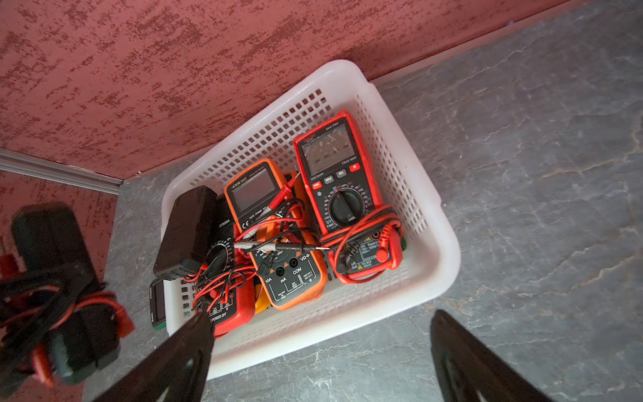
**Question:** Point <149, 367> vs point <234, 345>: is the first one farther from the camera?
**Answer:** no

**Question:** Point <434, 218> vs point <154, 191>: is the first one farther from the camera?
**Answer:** no

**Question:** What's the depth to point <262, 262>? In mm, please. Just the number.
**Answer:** 262

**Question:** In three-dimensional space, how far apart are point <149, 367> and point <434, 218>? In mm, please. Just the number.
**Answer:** 199

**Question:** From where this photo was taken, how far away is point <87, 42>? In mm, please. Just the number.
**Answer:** 295

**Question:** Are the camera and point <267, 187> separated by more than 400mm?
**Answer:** no

